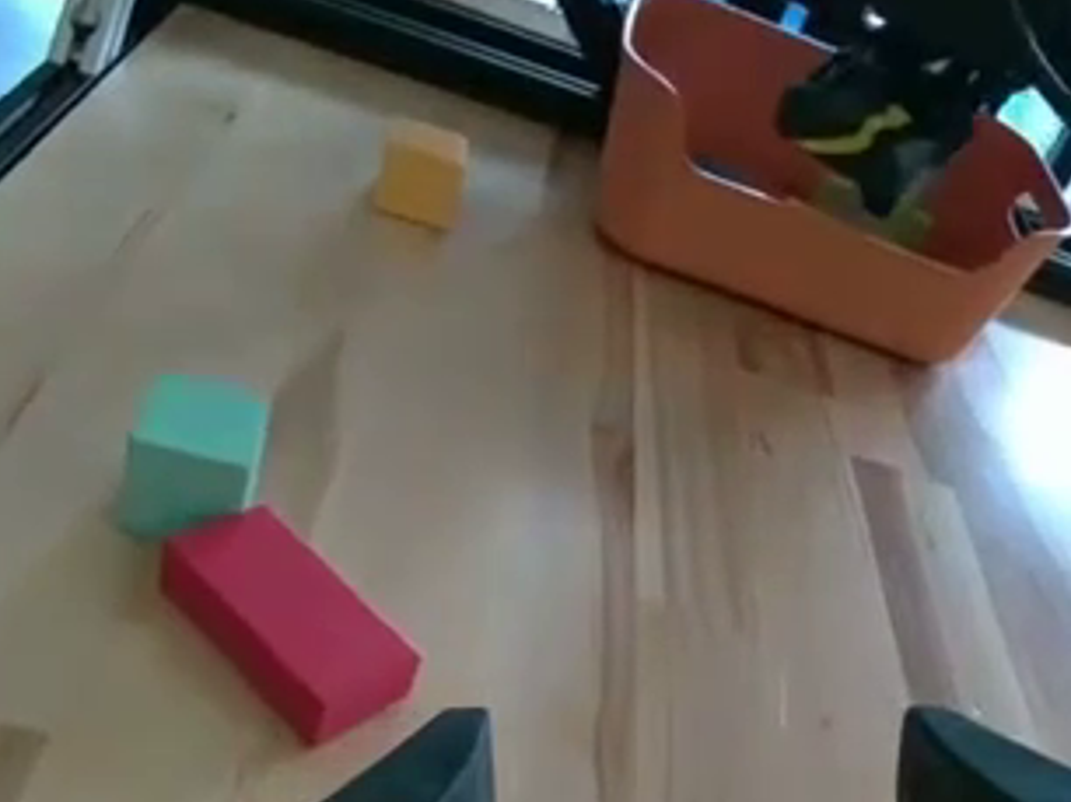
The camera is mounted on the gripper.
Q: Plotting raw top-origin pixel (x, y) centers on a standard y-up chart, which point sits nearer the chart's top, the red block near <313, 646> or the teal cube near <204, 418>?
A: the red block
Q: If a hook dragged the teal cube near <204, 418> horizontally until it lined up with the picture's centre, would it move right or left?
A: right
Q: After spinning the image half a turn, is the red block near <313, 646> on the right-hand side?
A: yes
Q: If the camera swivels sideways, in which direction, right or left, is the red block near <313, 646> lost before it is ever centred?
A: right
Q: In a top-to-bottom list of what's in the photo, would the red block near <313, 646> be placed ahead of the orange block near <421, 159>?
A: no
